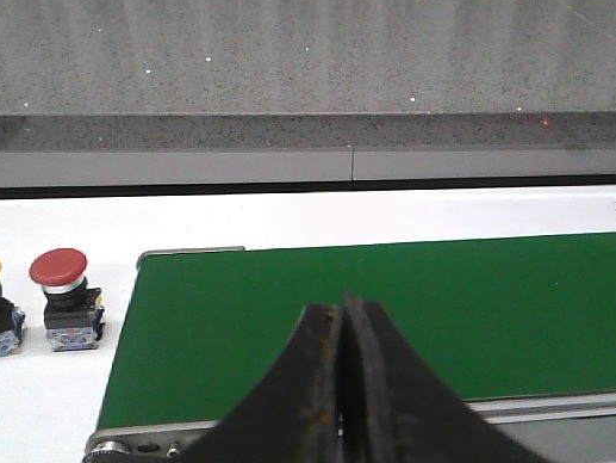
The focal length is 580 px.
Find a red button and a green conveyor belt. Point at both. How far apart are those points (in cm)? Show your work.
Red button: pixel (58, 266), depth ≈ 42.2 cm
Green conveyor belt: pixel (589, 312), depth ≈ 40.1 cm
Gap across the image ≈ 37.3 cm
Depth gap = 42.2 - 40.1 = 2.1 cm
Straight-line distance = sqrt(gap across the image^2 + depth gap^2) = sqrt(37.3^2 + 2.1^2) = 37.4 cm
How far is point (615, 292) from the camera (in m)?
0.417
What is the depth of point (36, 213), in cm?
60.2
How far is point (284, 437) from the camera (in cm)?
6.7
